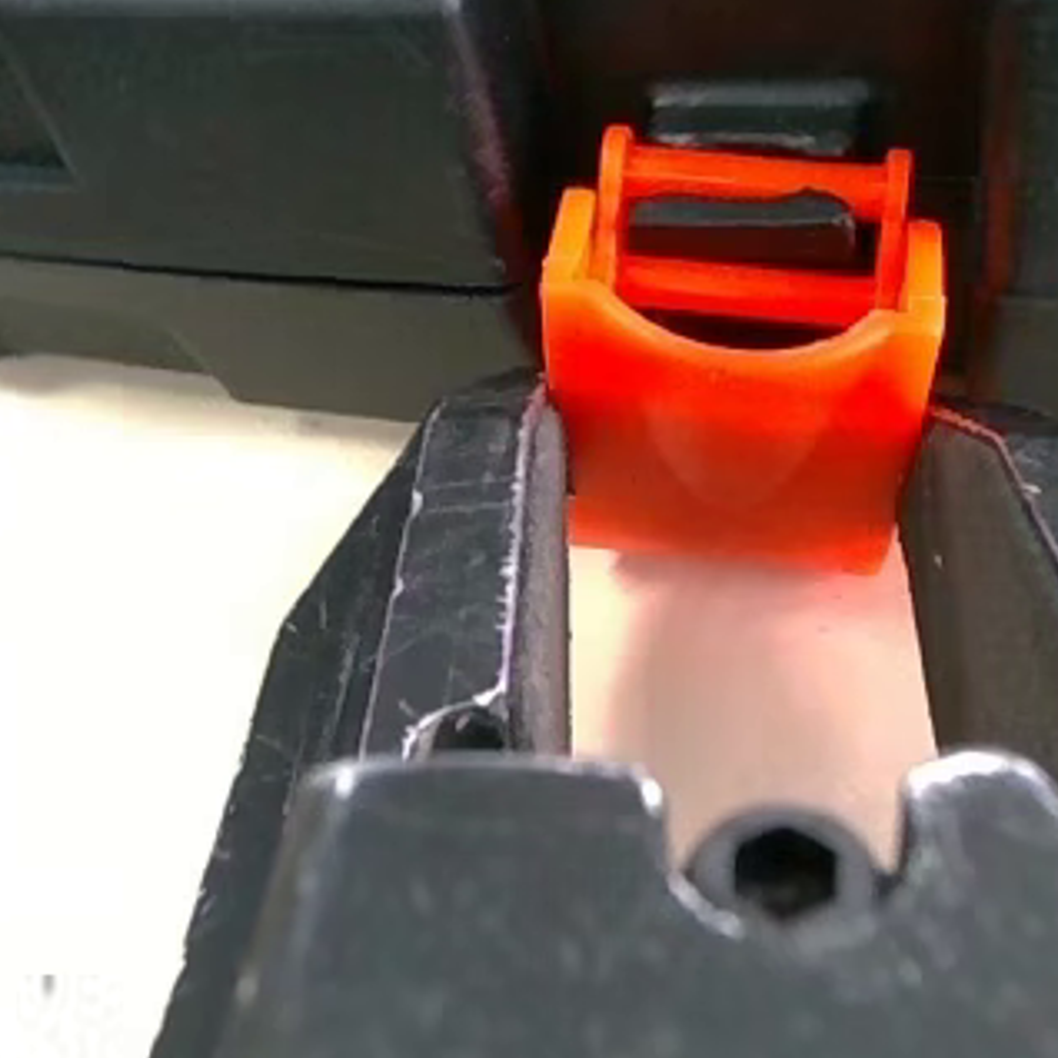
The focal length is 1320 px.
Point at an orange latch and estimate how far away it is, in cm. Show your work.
Location: (740, 374)
Edge pixels: (541, 331), (936, 367)
Apparent size = sqrt((936 - 541)^2 + (367 - 331)^2) = 397 px
Physical size: about 2.9 cm
Distance from the camera = focal length * physical size / apparent size = 1320 * 2.9 / 397 = 9.6 cm
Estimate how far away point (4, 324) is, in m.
0.143
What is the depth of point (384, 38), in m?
0.092
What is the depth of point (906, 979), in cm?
4.7
